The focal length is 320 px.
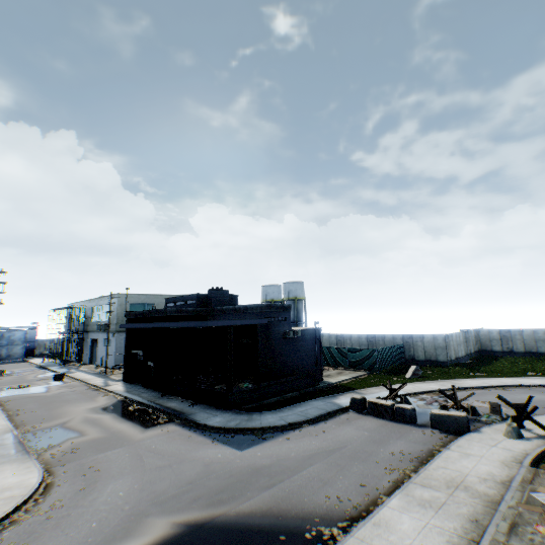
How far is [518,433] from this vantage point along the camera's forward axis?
594 inches

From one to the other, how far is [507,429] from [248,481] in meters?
12.4

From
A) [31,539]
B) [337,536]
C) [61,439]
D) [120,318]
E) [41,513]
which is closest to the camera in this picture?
[337,536]

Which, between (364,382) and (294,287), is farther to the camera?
(294,287)

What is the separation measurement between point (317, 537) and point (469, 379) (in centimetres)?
2479

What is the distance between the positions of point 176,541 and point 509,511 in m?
9.86

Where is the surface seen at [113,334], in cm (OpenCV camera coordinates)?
(-2105, 836, 4529)

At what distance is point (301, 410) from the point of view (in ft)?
70.5

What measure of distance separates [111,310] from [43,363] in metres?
25.7

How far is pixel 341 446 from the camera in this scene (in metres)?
15.9

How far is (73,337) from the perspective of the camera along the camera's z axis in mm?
57170

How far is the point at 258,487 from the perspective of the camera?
41.2 feet

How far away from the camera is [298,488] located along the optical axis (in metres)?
12.3

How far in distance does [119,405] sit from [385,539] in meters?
22.9

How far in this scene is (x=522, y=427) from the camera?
16274 millimetres

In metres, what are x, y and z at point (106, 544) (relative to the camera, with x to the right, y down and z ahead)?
(-4.68, 7.76, 10.00)

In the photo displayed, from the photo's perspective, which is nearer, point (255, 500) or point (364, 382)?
point (255, 500)

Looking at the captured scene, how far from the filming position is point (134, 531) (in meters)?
10.5

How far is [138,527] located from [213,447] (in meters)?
6.24

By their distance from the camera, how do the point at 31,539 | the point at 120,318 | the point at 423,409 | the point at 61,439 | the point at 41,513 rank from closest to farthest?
the point at 31,539 < the point at 41,513 < the point at 61,439 < the point at 423,409 < the point at 120,318

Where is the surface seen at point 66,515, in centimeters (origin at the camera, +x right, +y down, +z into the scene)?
(-678, 805, 1165)

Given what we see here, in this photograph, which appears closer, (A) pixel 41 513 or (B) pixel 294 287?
(A) pixel 41 513

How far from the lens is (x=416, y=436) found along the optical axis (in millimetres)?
16602
